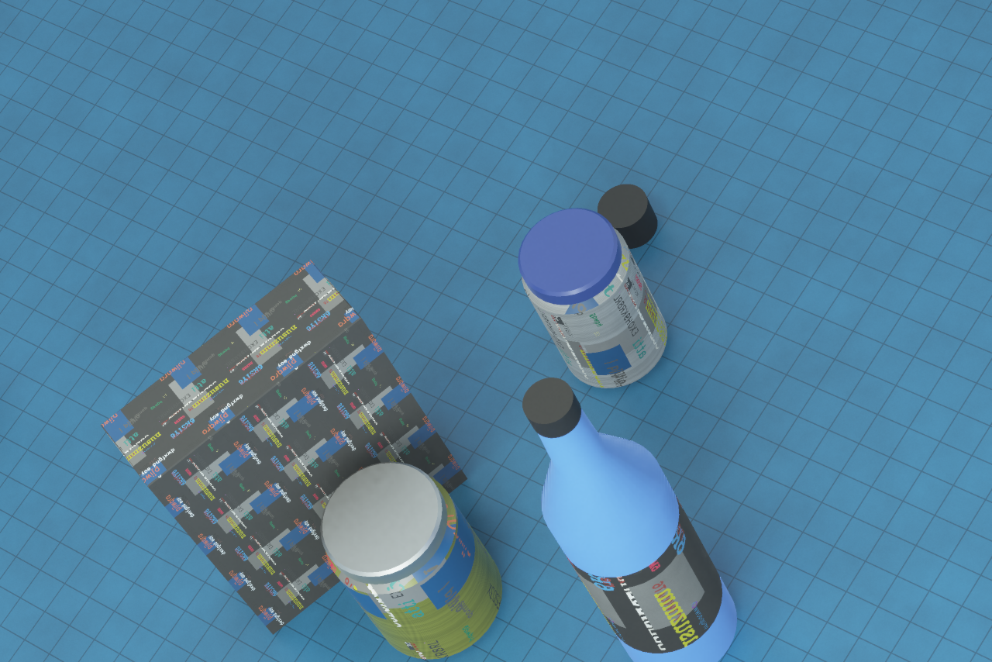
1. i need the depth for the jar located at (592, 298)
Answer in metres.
2.01 m.
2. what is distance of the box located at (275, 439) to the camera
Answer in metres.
1.95 m.
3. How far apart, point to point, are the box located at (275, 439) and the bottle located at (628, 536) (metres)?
0.26 m.
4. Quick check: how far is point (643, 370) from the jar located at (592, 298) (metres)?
0.10 m.
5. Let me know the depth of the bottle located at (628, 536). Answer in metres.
1.82 m.
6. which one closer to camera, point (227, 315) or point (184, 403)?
Point (184, 403).
